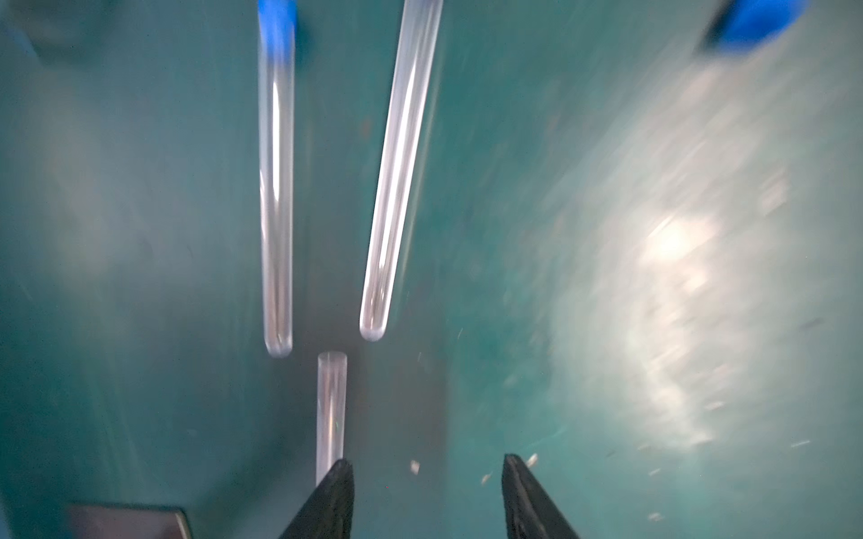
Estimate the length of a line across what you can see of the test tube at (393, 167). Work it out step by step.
Actual span ≈ 1.6 cm
Opposite edges: (380, 166), (413, 171)
Apparent span = √((413 − 380)² + (171 − 166)²) = 33 px
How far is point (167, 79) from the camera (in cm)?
16.1
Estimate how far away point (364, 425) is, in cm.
16.8
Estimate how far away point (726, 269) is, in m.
0.114
